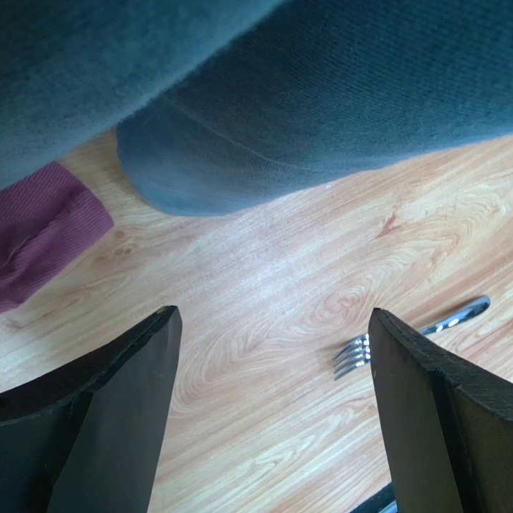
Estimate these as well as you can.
(1) Is the gripper currently to the right of the fork at (x=353, y=357), so that it must move left? Reply YES or NO.
Solution: NO.
(2) Robot self-check: advance 5 centimetres in gripper direction; still short of the maroon garment at (x=2, y=241)? Reply YES or NO.
Solution: YES.
(3) How deep is the fork at (x=353, y=357) relative to the fingertips, in the gripper's pointing direction in cm? Roughly is fine. Say it as you would aloud.
Solution: Nine centimetres.
(4) How much left-right adjustment before the fingers are lined up with the maroon garment at (x=2, y=241) in cm? Roughly is fine. Say it as you would aloud.
Solution: Left by fifteen centimetres.
